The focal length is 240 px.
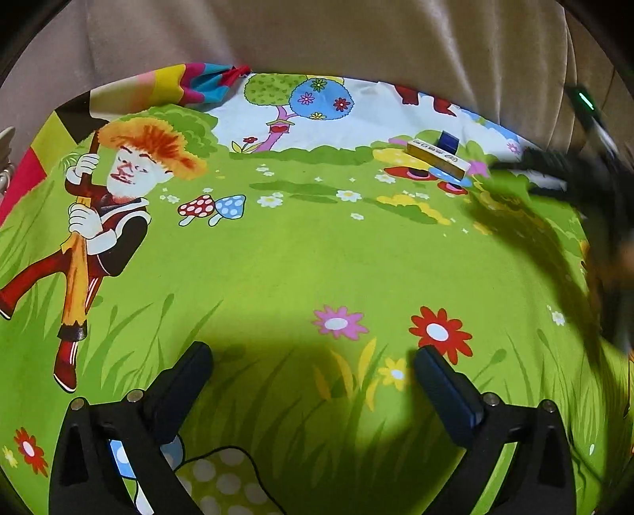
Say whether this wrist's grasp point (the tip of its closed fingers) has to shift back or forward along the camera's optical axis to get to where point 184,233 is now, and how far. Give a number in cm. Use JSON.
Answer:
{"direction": "forward", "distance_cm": 3.6}

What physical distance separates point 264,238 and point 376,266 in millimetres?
76

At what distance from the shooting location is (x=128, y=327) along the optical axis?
118 mm

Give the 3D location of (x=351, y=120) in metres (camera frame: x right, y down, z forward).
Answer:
(0.058, -0.230, 0.311)

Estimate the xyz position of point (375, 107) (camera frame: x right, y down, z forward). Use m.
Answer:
(0.095, -0.252, 0.300)

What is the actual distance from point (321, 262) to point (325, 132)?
0.23 metres

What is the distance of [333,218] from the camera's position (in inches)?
6.90

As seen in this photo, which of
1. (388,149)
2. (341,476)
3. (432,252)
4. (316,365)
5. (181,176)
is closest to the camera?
(341,476)

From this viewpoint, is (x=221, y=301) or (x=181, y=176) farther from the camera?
(x=181, y=176)

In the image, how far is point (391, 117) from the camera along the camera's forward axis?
0.982ft

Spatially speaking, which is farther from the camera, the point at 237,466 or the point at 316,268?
the point at 316,268

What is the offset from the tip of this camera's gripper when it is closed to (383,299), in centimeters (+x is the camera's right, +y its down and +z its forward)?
(4.0, -2.0, 0.3)

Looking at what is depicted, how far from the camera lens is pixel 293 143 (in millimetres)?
266

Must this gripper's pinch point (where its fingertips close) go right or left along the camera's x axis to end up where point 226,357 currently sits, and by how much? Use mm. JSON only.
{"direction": "left", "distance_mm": 43}

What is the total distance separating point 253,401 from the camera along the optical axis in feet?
0.33

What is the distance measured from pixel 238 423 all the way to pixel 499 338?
0.15 metres

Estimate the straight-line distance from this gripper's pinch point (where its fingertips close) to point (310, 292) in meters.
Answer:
0.03

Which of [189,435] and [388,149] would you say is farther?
[388,149]

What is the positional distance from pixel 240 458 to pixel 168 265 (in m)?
0.13

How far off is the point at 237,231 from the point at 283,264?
0.05 m

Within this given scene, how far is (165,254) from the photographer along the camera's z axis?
153 millimetres

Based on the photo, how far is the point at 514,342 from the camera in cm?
11.2

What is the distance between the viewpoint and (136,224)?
0.16m

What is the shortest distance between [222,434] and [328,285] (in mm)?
97

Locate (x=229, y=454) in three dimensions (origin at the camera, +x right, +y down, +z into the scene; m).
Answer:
(-0.037, 0.081, 0.082)

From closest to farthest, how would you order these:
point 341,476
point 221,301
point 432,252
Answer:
point 341,476 → point 221,301 → point 432,252

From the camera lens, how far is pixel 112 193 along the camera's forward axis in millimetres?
152
